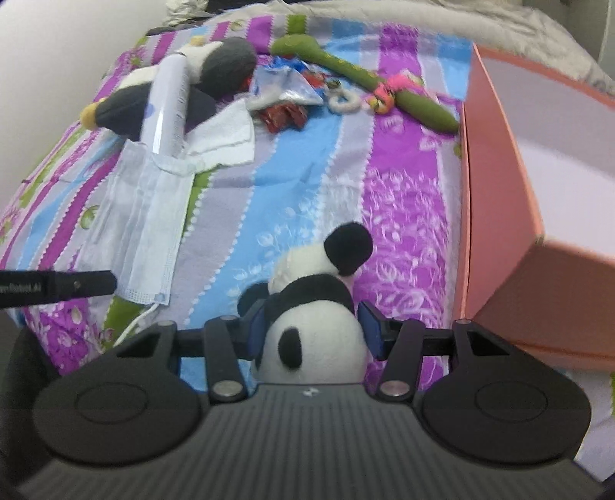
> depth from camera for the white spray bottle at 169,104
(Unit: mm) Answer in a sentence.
Relative to the camera, the white spray bottle at 169,104 sits at a depth of 312mm.
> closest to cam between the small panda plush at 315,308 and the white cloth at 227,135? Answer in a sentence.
The small panda plush at 315,308 and the white cloth at 227,135 differ in depth, and the closer of them is the small panda plush.
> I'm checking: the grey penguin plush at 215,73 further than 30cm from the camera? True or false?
True
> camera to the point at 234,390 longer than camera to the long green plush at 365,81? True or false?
False
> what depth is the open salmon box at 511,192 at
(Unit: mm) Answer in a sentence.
The camera is separated from the open salmon box at 511,192 by 111mm.
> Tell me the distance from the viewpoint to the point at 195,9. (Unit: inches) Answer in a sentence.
Seen from the camera, the point at 195,9 lies at a depth of 48.6in.
